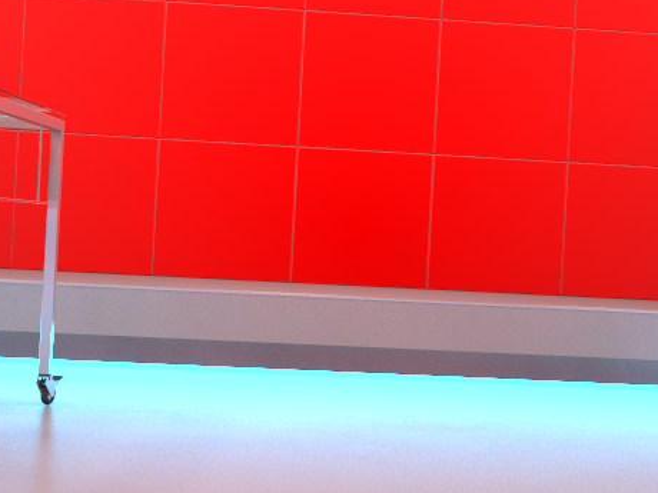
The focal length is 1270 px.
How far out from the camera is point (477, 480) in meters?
2.34

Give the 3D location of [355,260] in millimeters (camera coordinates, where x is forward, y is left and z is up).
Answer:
(4675, -99, -52)

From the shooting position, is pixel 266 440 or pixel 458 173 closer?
pixel 266 440

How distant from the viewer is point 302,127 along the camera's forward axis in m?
4.67

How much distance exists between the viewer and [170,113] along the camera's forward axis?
468cm

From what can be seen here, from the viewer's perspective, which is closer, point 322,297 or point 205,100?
point 322,297

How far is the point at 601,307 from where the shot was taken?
12.7 ft

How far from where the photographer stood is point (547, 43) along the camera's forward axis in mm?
4647

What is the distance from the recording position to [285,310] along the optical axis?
3880 mm

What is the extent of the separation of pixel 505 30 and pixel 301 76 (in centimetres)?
77

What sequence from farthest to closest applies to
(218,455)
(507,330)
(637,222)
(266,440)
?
(637,222) > (507,330) > (266,440) > (218,455)

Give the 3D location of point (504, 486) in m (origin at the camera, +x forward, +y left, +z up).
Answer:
(2.29, -0.32, -0.44)

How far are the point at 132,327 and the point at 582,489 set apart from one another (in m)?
1.93

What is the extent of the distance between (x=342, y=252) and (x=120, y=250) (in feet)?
2.62

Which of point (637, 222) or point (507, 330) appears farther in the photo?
point (637, 222)

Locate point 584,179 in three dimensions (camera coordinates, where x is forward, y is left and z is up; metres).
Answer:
(4.65, -0.95, 0.25)

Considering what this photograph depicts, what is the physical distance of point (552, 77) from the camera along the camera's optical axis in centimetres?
465

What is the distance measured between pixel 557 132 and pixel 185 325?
1626mm

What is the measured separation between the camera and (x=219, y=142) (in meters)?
4.68

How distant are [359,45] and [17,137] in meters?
1.27

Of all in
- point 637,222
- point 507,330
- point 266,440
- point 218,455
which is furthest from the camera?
point 637,222

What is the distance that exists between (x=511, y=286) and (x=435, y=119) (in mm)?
680

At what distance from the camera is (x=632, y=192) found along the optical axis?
4645mm
